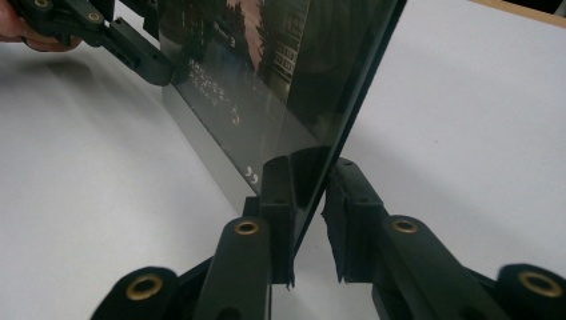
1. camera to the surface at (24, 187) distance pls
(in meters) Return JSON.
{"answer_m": 0.170}
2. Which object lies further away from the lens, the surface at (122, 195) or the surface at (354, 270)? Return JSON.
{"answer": "surface at (122, 195)"}
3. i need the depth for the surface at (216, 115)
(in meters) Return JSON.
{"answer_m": 0.145}
